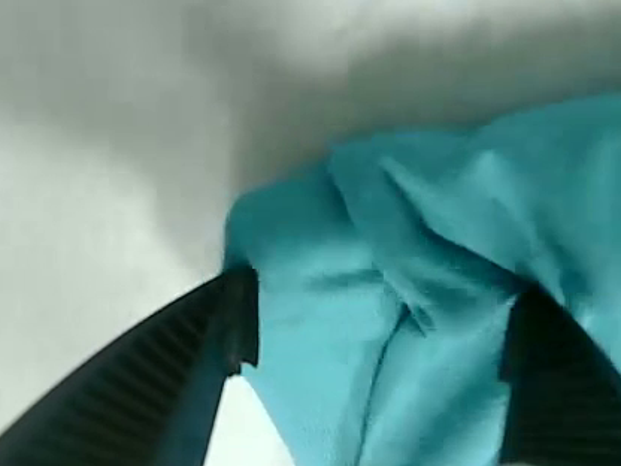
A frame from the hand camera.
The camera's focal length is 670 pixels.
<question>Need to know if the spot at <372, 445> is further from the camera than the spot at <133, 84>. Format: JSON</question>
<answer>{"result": true}</answer>
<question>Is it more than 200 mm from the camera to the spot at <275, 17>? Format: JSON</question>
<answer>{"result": false}</answer>
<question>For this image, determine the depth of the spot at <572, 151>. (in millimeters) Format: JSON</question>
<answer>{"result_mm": 121}</answer>
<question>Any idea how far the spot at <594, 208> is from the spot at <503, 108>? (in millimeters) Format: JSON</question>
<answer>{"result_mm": 24}</answer>
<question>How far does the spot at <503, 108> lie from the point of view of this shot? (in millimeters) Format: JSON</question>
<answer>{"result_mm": 127}</answer>
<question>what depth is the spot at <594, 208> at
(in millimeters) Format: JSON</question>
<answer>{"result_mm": 124}</answer>
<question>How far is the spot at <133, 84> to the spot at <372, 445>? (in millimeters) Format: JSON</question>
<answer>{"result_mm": 100}</answer>
